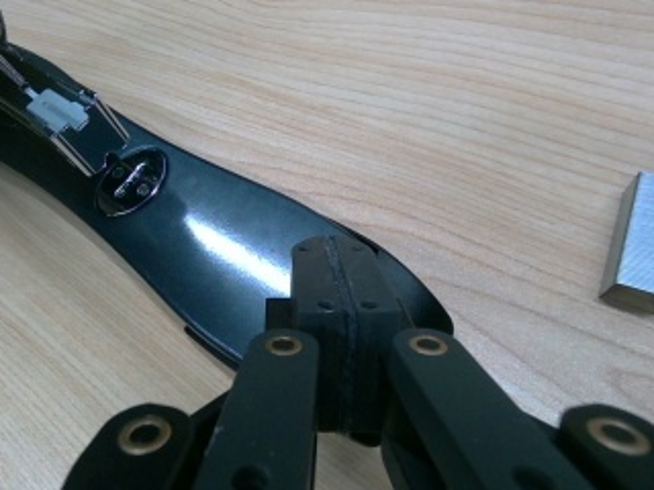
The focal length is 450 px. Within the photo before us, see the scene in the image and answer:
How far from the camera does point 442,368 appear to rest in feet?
0.207

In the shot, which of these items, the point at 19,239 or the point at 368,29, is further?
the point at 368,29

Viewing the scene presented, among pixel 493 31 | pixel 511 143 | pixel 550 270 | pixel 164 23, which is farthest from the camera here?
pixel 164 23

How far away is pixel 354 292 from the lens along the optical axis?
78 millimetres

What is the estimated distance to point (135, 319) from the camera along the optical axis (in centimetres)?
13.7

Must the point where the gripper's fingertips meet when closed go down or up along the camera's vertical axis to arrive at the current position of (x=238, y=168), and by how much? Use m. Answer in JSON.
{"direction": "up", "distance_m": 0.034}

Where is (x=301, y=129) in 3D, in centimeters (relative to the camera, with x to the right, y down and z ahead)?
(-1.0, -4.3, 16.3)

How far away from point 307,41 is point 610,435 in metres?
0.174

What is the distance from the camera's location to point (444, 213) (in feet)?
0.456

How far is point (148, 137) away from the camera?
153mm

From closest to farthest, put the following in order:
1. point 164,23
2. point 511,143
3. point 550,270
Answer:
point 550,270 < point 511,143 < point 164,23

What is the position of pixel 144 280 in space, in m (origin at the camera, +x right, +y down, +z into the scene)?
(-0.061, 0.012, 0.143)

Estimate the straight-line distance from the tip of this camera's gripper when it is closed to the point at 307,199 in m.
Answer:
0.043

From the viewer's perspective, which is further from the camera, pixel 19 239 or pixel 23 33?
pixel 23 33

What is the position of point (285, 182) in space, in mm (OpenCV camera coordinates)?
(-15, -22, 153)

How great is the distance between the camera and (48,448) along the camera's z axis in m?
0.122

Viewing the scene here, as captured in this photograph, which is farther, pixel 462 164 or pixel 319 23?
pixel 319 23

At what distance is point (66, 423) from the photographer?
12.4cm

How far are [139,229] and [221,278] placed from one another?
0.035 meters

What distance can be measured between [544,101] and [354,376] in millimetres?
125

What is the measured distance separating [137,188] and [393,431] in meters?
0.113

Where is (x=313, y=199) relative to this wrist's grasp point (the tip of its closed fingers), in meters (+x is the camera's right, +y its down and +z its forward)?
(-0.004, -0.022, 0.036)

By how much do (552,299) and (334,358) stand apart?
0.076 metres

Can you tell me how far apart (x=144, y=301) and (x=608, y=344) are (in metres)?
0.131

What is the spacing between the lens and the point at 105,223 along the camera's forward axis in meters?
0.140

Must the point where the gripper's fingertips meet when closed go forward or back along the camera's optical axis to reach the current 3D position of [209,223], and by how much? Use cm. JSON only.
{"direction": "forward", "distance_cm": 2.1}

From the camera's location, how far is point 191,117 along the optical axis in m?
0.176
